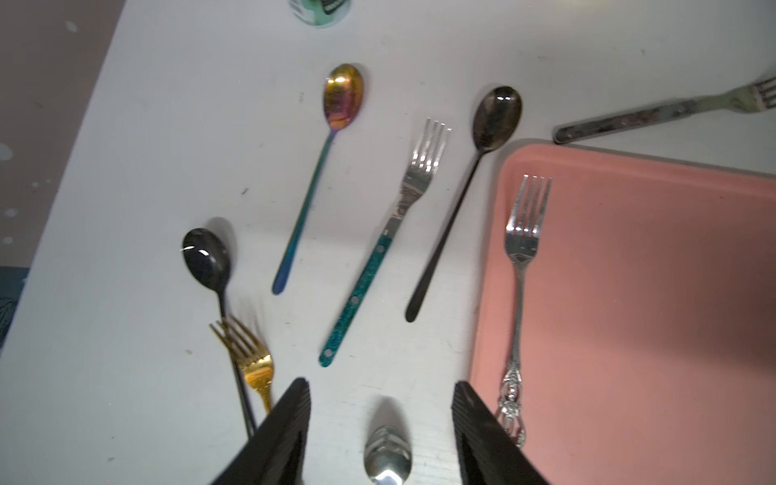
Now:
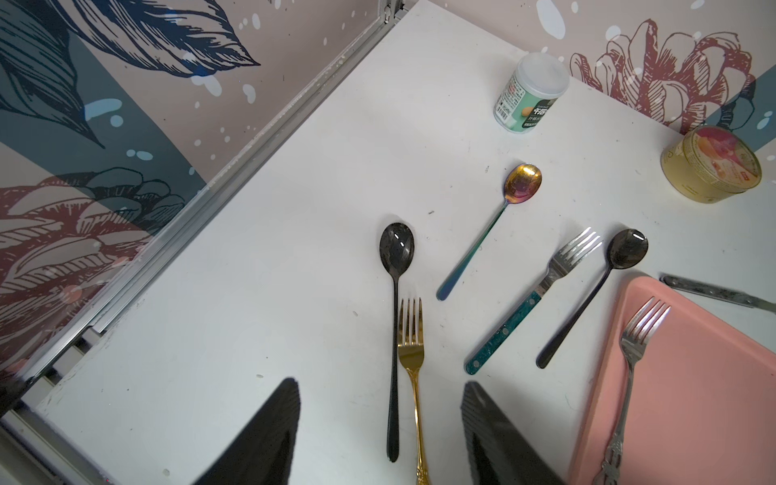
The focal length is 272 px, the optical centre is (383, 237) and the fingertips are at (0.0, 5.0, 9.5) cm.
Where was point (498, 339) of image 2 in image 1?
[348, 313]
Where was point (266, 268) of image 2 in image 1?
[83, 343]
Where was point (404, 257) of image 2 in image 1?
[214, 268]
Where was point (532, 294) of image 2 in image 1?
[380, 238]
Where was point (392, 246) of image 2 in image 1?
[198, 260]
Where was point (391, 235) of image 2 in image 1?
[187, 249]
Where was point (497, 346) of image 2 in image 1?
[349, 322]
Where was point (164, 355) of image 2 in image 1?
out of view
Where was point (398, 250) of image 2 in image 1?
[206, 262]
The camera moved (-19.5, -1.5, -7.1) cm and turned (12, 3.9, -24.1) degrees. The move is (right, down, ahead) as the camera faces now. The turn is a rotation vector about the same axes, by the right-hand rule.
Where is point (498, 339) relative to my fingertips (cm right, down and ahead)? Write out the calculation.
Match in image 1: (348, 313)
Lens distortion: small
Corrected for the turn = (348, 313) rotated by (-12, -3.9, 24.1) degrees = (283, 351)
Disparity in x = 283 - 498 = -215 px
Pixels from centre = 283 - 383 = -100 px
Depth = (focal length × move right - pixels from centre × move ahead) / disparity = (272 × (-19.5) - (-100) × (-7.1)) / (-215) = (-5304 - 710) / (-215) = -6014 / (-215) = 28.0 cm
Right of the camera ≈ 11.8 cm
Down from the camera ≈ 9.8 cm
Offset = (right, down, depth) - fingertips = (11.8, 9.8, 28.0) - (0.0, 5.0, 9.5) = (11.8, 4.8, 18.5) cm
If I closed now, would that point be between the fingertips? no
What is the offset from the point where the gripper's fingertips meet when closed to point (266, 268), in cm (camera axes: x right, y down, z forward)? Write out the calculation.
Match in image 1: (83, 343)
Lens distortion: small
Corrected for the turn = (83, 343) rotated by (-12, -3.9, 24.1) degrees = (-15, 262)
Disparity in x = -15 - 266 = -281 px
Pixels from centre = -15 - 383 = -398 px
Depth = (focal length × move right - pixels from centre × move ahead) / disparity = (272 × (-19.5) - (-398) × (-7.1)) / (-281) = (-5304 - 2825.8) / (-281) = -8129.8 / (-281) = 28.9 cm
Right of the camera ≈ -12.4 cm
Down from the camera ≈ 3.1 cm
Offset = (right, down, depth) - fingertips = (-12.4, 3.1, 28.9) - (0.0, 5.0, 9.5) = (-12.4, -1.9, 19.4) cm
If I closed now, would that point be between the fingertips? no
